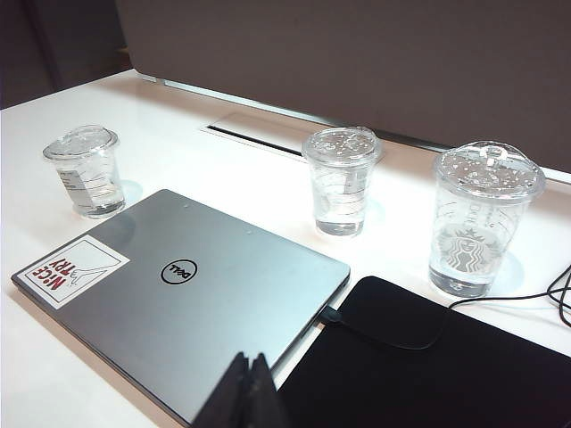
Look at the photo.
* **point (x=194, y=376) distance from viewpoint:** 35.7 cm
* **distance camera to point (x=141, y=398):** 36.1 cm
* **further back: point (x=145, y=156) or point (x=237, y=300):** point (x=145, y=156)
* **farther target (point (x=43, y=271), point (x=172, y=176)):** point (x=172, y=176)
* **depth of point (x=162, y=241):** 51.2 cm
